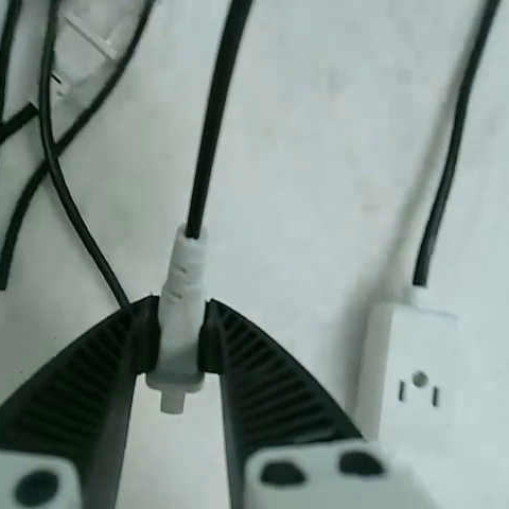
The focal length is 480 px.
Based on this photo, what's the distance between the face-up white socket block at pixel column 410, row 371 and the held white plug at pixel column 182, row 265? 110 millimetres
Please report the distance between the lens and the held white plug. 119 millimetres
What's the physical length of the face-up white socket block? 51 millimetres
